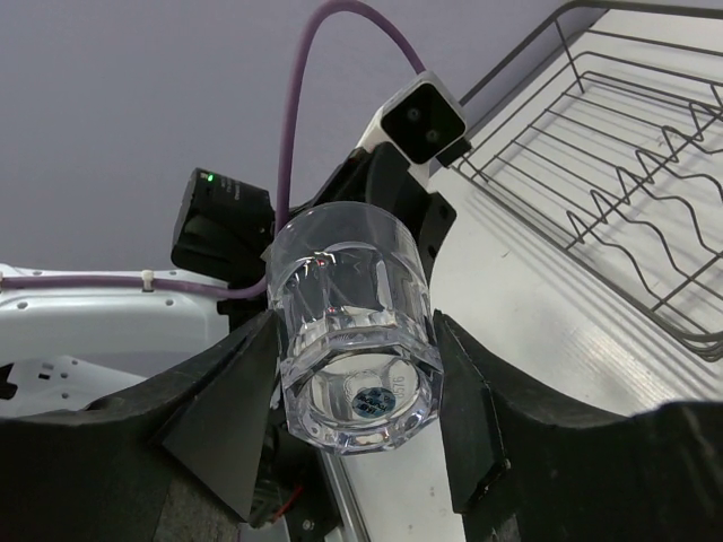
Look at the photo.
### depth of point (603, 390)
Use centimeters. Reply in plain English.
Seen from the camera, point (603, 390) lies at a depth of 40.1cm.

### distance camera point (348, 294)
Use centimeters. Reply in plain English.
The range from the camera to point (348, 294) is 13.4cm.

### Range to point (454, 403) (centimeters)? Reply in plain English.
The distance from the camera to point (454, 403) is 10.7cm.

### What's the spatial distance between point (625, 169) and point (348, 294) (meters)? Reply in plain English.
Point (348, 294) lies at a distance from point (625, 169) of about 0.431m.

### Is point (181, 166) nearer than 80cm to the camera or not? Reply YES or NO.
YES

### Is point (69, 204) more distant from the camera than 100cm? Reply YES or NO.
NO

